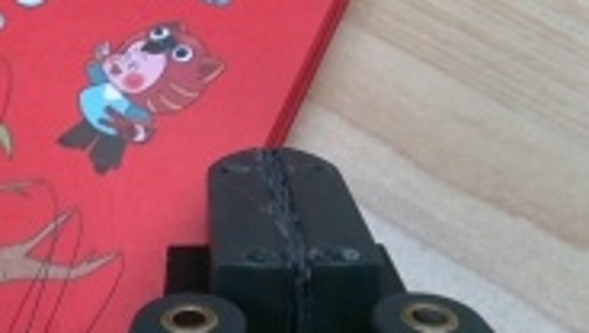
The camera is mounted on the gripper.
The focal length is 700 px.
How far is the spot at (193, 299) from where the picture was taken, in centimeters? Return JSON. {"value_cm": 7.0}
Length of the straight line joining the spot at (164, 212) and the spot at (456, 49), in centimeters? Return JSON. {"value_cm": 6.4}
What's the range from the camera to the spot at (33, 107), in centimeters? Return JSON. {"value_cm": 11.4}
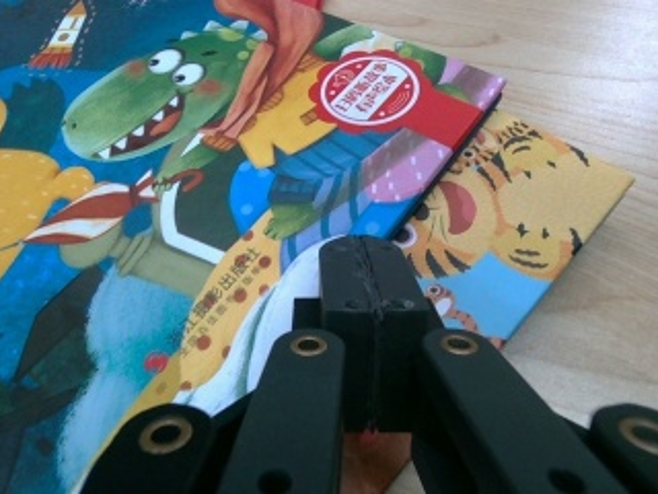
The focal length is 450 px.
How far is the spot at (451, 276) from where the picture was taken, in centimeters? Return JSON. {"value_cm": 11.5}
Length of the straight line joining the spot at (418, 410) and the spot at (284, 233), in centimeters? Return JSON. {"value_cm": 6.1}
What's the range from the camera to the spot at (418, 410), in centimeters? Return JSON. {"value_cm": 7.3}
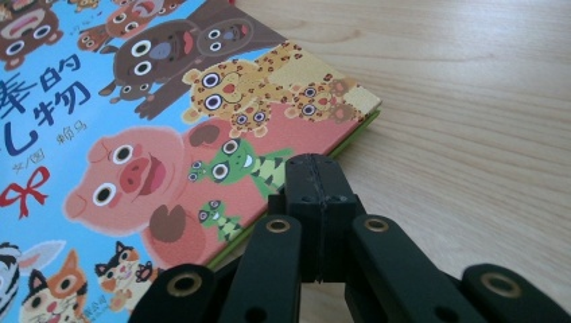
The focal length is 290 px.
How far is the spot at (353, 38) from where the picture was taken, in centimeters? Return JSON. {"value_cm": 16.2}
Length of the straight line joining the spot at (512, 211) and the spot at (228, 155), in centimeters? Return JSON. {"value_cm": 10.9}
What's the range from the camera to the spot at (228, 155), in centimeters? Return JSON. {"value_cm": 11.5}
